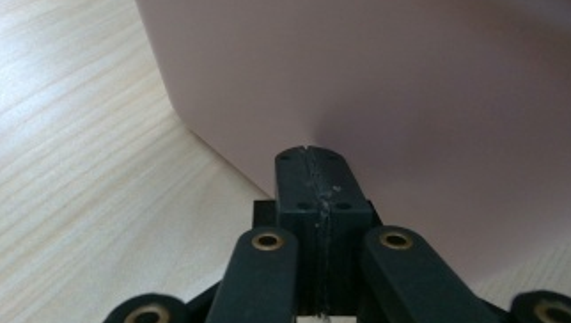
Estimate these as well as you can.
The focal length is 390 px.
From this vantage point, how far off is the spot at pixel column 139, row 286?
14.6 centimeters
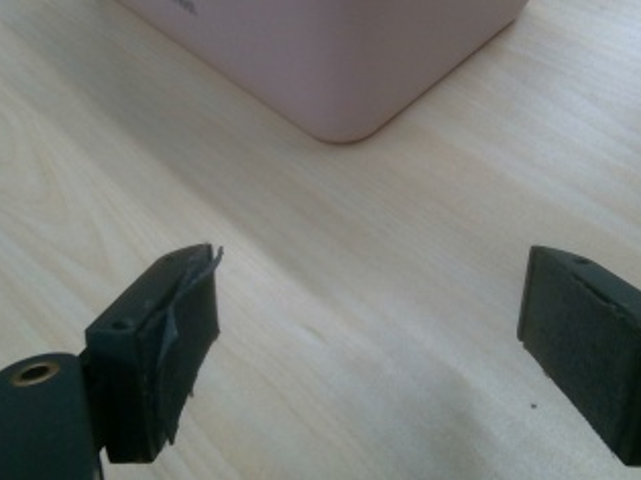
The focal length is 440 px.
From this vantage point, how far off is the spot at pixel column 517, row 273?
15.1 centimeters
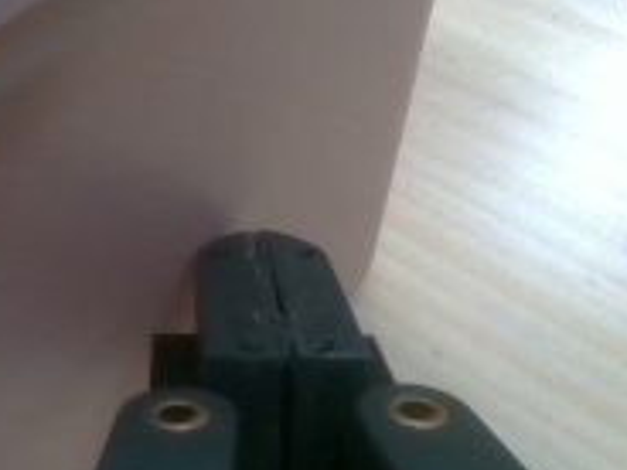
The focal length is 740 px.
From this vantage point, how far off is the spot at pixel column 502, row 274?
20.8 centimeters
